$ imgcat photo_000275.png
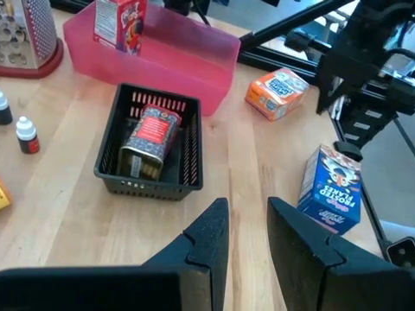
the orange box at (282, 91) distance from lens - 0.502 metres
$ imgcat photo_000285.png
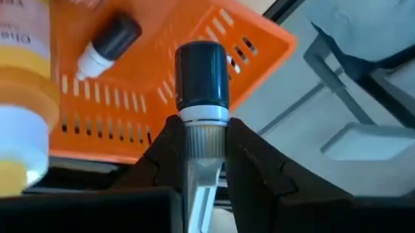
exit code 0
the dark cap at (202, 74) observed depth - 0.104 metres
